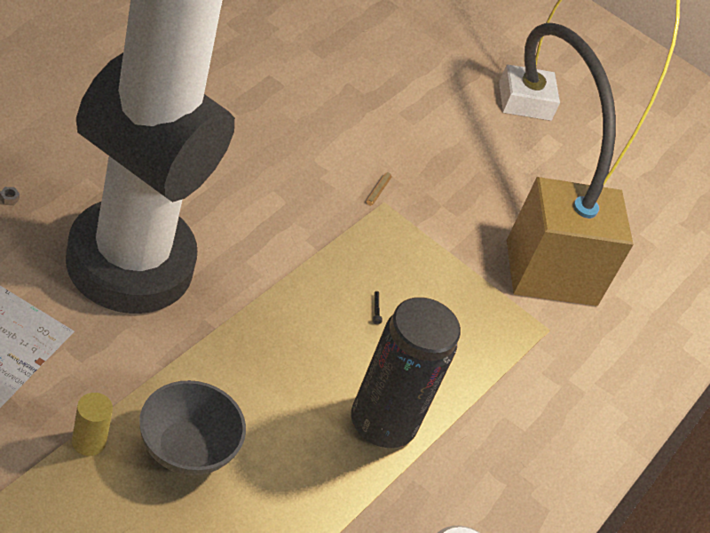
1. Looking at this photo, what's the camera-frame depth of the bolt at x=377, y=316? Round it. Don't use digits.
one hundred thirty-six centimetres
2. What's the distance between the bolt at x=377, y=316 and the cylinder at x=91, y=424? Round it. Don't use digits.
thirty-two centimetres
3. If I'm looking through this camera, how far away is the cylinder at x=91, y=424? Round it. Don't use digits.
one hundred sixteen centimetres
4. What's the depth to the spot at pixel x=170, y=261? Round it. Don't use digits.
one hundred thirty-one centimetres
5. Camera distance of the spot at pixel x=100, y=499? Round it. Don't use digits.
one hundred seventeen centimetres
